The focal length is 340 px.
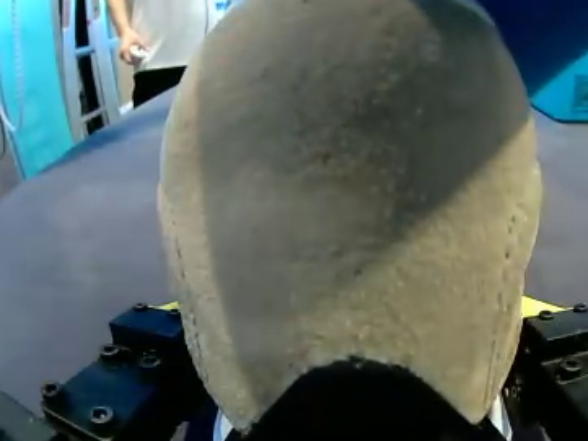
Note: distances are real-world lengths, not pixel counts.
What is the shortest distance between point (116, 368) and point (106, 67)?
1557 millimetres

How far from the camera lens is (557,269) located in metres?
0.135

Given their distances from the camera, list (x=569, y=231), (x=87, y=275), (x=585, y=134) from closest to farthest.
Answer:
(x=569, y=231) < (x=87, y=275) < (x=585, y=134)

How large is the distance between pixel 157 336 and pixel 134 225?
0.556 ft

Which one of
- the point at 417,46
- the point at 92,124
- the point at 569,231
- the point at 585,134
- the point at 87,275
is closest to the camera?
the point at 417,46

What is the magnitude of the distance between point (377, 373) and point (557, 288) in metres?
0.131

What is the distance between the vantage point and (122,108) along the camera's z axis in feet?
4.639

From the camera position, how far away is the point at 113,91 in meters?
1.295

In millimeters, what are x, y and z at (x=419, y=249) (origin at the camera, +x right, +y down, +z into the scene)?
(19, 5, 51)

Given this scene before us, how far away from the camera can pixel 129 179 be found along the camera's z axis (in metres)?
0.292

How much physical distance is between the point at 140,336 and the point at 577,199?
25.6 centimetres

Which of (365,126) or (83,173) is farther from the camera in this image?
(83,173)

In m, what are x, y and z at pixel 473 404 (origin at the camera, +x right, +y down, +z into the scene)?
(0.033, 0.038, 0.055)

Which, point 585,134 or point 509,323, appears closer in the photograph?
point 509,323

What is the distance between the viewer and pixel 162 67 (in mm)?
949

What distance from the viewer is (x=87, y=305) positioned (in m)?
0.161

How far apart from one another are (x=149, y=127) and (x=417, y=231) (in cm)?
46.1

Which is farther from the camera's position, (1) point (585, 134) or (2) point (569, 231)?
(1) point (585, 134)

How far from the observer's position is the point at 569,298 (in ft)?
0.389

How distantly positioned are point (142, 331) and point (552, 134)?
384mm

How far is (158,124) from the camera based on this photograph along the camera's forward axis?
44.2 cm

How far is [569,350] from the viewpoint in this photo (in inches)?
2.24

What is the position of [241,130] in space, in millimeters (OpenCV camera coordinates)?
(-9, -14, 55)
